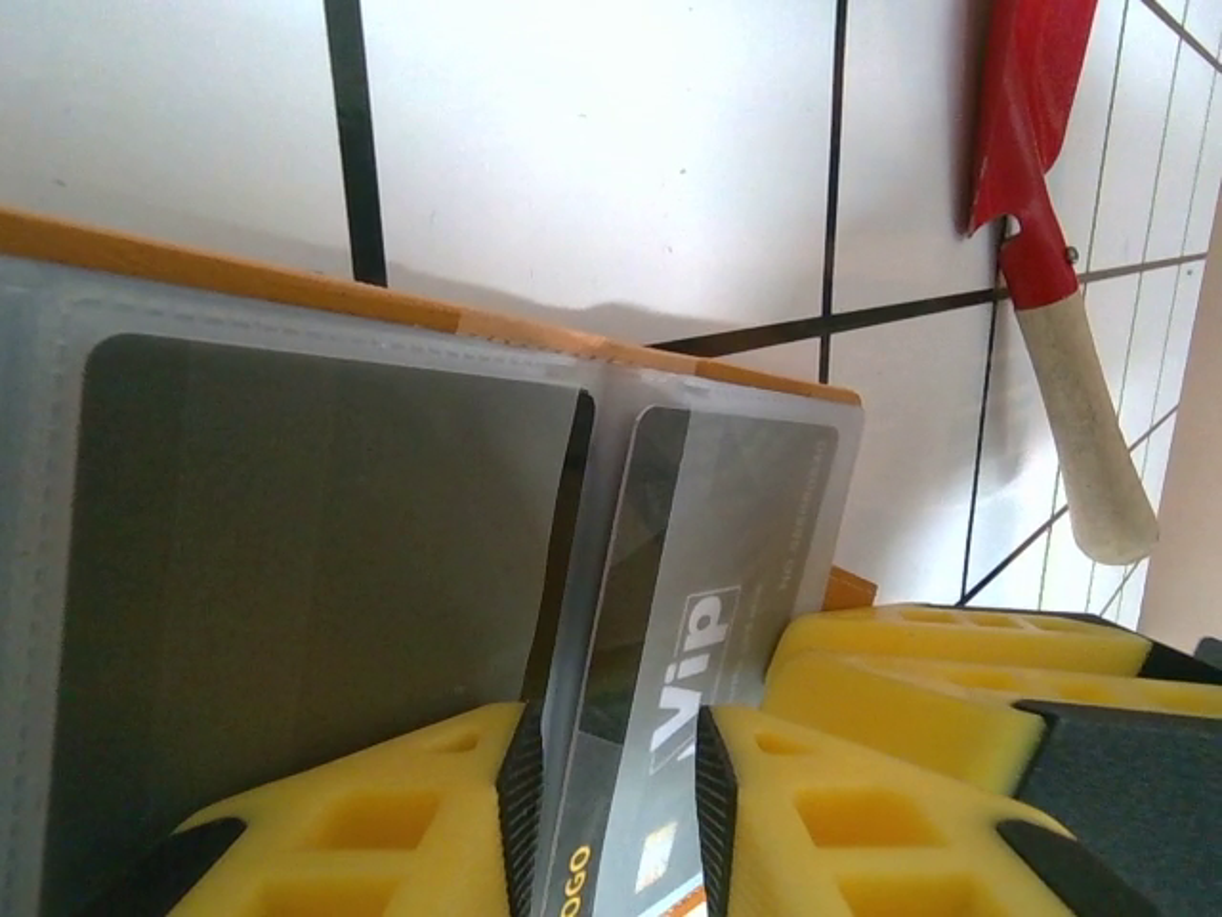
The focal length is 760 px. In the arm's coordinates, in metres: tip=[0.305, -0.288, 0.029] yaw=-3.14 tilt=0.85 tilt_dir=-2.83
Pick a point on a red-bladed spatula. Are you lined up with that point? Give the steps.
Red-bladed spatula: at (1037, 37)
Where the gripper would land if lowered straight down: (577, 715)
Error right in the image ≈ 0.154 m
Error up in the image ≈ 0.114 m
Image right, in the arm's axes = (cos(yaw), sin(yaw)) = (cos(-3.14), sin(-3.14)) = (-1.000, -0.002)
Image up, in the arm's axes = (-sin(yaw), cos(yaw)) = (0.002, -1.000)
Move = error right · image right + error up · image up = 0.154 · (-1.000, -0.002) + 0.114 · (0.002, -1.000) = (-0.154, -0.114) m
Target = tip + move = (0.305, -0.288) + (-0.154, -0.114) = (0.151, -0.402) m
Distance to move = √((-0.154)² + (-0.114)²) = 0.192 m
Lined up (within 0.02 m)? 0.192 ≥ 0.02, so no
